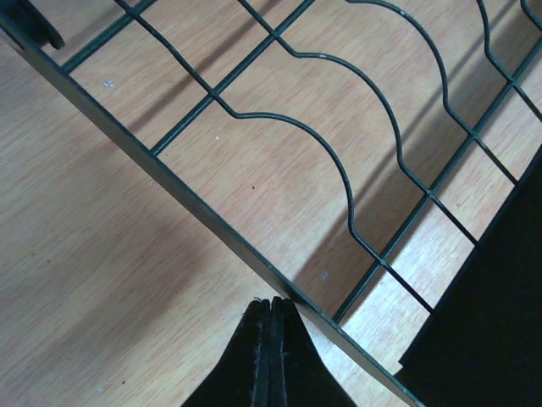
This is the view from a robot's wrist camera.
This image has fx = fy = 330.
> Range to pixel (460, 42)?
178 mm.
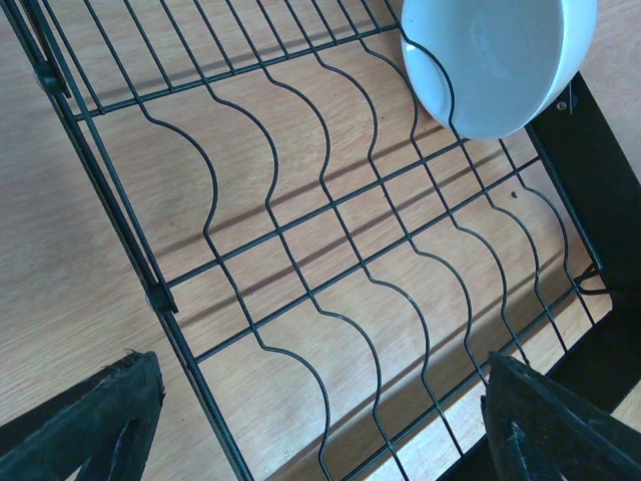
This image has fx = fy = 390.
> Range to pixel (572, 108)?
256 mm.
